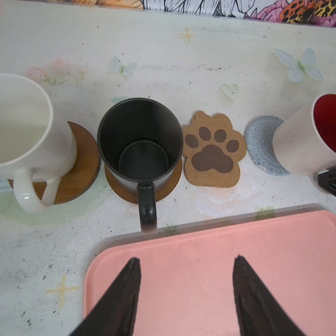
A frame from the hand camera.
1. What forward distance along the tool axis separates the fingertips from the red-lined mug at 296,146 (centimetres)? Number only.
16.3
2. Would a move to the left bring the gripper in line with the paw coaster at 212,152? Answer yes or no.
no
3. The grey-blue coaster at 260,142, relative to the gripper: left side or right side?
right
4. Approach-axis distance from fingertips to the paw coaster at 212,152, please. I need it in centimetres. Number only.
21.2
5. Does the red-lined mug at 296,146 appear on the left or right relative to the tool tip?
right
